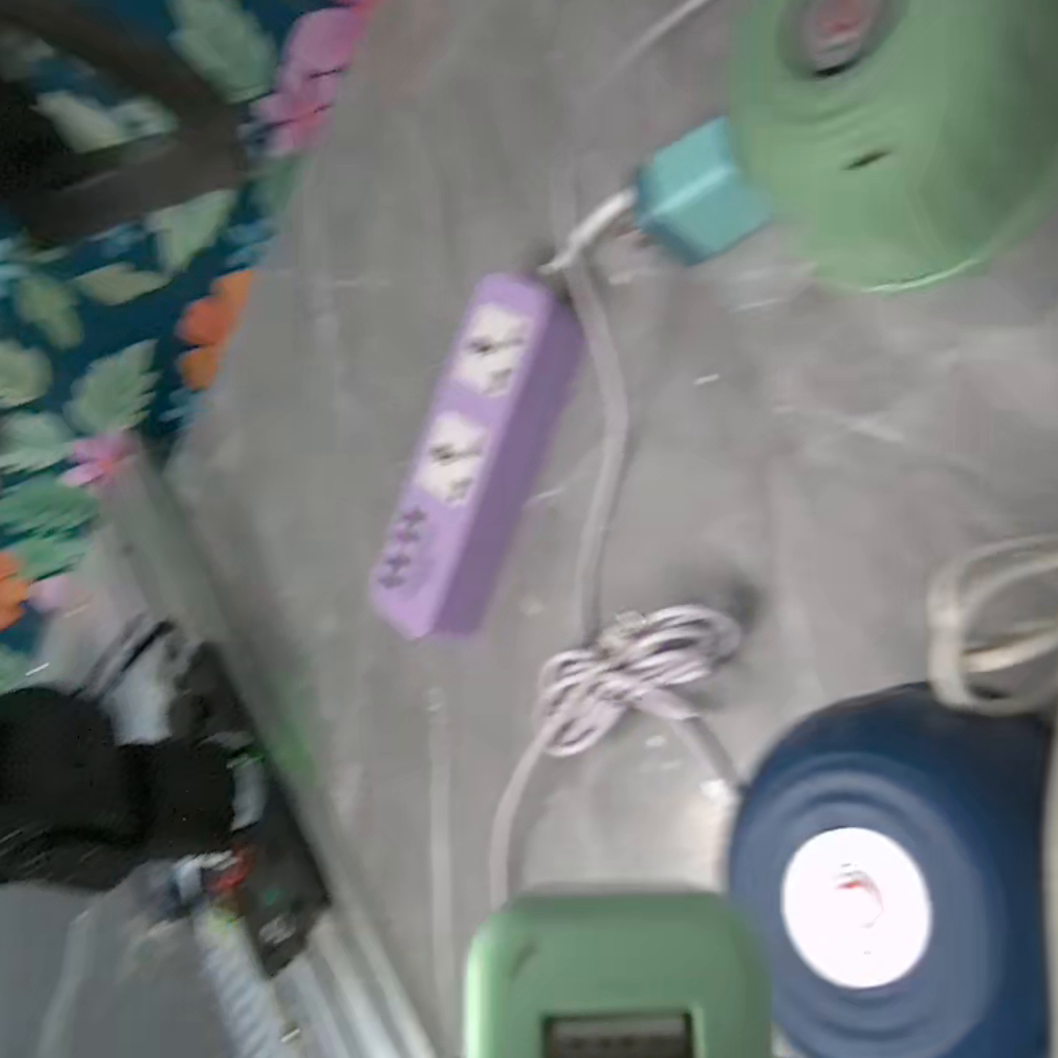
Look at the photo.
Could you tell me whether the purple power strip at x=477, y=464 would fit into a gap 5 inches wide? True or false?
True.
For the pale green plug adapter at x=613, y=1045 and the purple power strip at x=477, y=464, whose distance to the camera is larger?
purple power strip
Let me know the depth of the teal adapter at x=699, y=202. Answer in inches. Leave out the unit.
13
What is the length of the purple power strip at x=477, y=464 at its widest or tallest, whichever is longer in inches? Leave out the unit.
6
